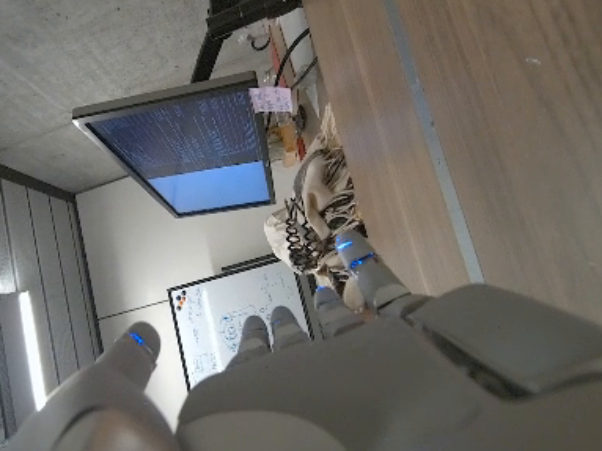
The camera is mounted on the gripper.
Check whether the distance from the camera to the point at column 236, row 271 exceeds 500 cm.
No
